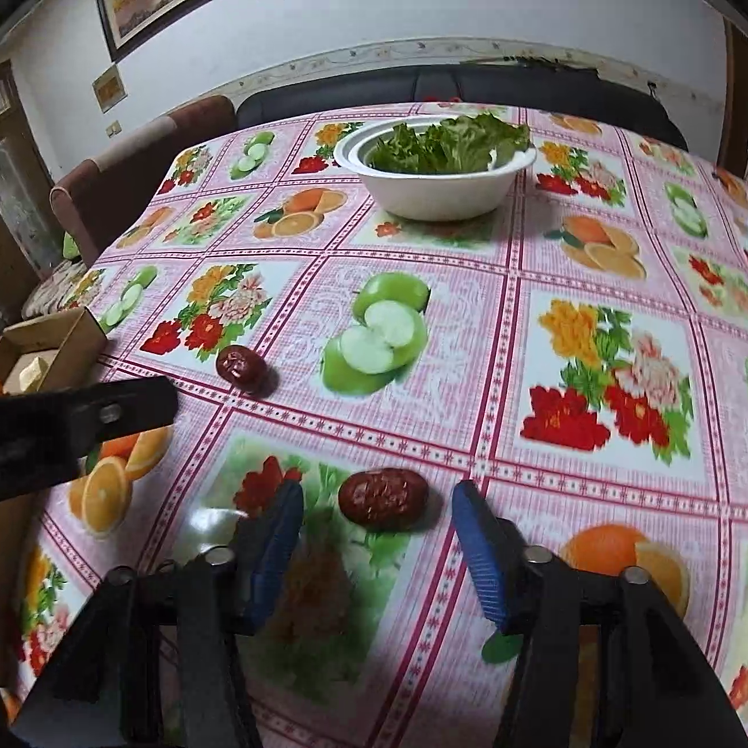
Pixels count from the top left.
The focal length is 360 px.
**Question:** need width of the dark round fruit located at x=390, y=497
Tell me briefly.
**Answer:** Something like 31 mm.

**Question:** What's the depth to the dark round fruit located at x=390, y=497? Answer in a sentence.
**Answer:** Its depth is about 116 mm.

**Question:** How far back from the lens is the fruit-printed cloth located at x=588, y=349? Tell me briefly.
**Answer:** Somewhere near 156 mm.

